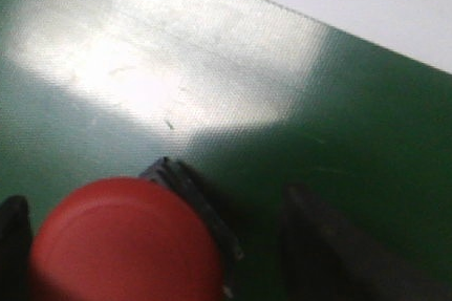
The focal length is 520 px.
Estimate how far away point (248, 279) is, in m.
0.16
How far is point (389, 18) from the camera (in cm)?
23.5
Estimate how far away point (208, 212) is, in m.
0.16
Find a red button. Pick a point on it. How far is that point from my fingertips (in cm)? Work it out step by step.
Where the fingertips would meet: at (163, 231), depth ≈ 11.7 cm
Red button: at (126, 275), depth ≈ 9.2 cm
Ahead = object depth − fingertip depth = 9.2 − 11.7 = -2.5 cm
Right of the fingertips ≈ -0.7 cm
Down from the fingertips ≈ 0.1 cm
Total distance = √(ahead² + right² + down²) = √((-2.5)² + (-0.7)² + 0.1²) = 2.6 cm
